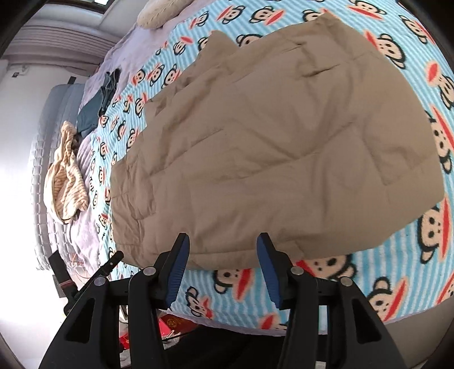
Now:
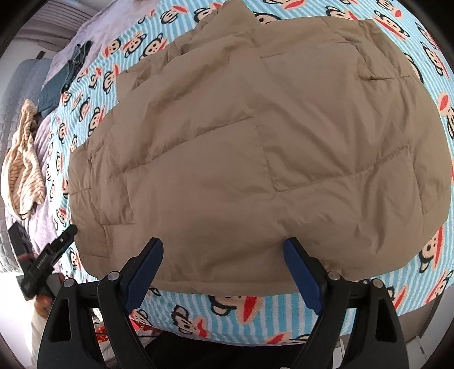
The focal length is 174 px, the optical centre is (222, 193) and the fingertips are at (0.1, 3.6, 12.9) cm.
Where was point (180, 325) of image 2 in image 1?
[192, 306]
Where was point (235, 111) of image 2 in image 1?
[213, 126]
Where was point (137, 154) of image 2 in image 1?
[158, 163]
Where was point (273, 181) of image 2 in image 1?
[237, 171]
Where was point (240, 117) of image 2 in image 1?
[216, 130]
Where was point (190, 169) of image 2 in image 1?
[188, 169]
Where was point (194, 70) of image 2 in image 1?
[188, 101]
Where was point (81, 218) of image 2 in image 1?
[121, 215]
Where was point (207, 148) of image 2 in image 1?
[197, 154]
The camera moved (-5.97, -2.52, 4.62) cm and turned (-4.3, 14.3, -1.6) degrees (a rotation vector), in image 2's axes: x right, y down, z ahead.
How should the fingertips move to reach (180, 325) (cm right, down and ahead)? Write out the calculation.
Match in image 1: (192, 306)
Lens distortion: too large to triangulate
Depth ≈ 21.4 cm
Right of the camera ≈ -6.9 cm
Down from the camera ≈ 21.2 cm
Offset = (right, down, depth) - fingertips = (-6.9, 21.2, 21.4) - (0.1, 3.6, 12.9) = (-7.0, 17.6, 8.5) cm
Would the fingertips close on that exact spot? no
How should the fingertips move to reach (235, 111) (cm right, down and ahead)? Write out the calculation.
Match in image 1: (213, 126)
Lens distortion: small
With the camera's turn undone = (213, 126) rotated by (4.3, -14.3, 1.6) degrees = (169, 106)
Parallax in x = 169 - 235 = -66 px
Pixels from centre = 169 - 222 = -53 px
Depth = (focal length × move right - pixels from centre × move ahead) / parallax = (174 × (-5.97) - (-53) × 4.62) / (-66) = (-1038.78 - (-244.86)) / (-66) = -793.92 / (-66) = 12.0 cm
Right of the camera ≈ 1.0 cm
Down from the camera ≈ -6.2 cm
Offset = (right, down, depth) - fingertips = (1.0, -6.2, 12.0) - (0.1, 3.6, 12.9) = (0.9, -9.8, -0.9) cm
Would the fingertips close on that exact spot? no
